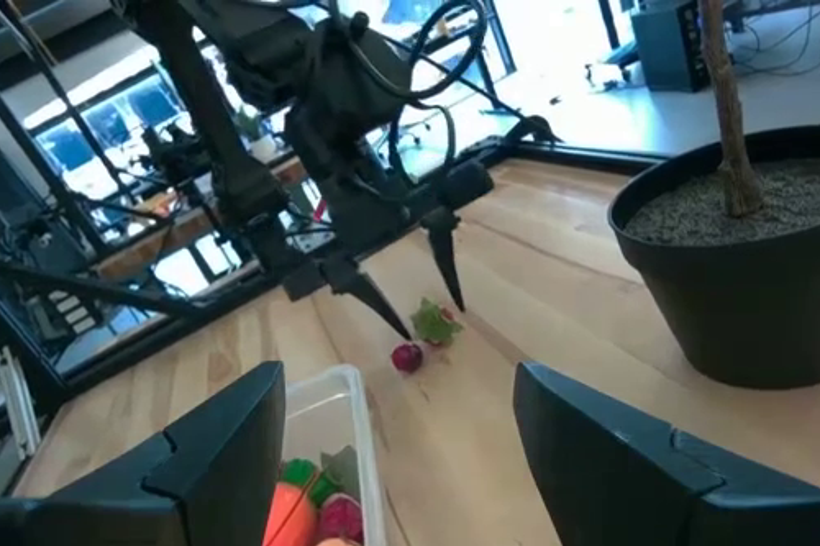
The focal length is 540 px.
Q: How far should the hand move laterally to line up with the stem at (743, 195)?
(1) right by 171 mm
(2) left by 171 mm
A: (1)
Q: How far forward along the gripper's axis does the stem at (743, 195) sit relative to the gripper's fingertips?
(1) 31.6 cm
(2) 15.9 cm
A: (2)
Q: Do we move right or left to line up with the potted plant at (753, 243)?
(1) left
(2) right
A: (2)
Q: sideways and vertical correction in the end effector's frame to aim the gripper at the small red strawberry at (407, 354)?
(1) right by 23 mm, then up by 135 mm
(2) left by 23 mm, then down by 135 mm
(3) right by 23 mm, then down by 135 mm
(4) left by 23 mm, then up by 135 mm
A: (3)
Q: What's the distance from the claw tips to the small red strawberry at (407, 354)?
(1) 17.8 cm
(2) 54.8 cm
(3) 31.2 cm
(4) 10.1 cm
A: (3)
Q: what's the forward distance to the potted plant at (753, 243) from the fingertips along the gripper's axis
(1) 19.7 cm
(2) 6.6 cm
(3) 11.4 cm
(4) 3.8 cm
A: (3)
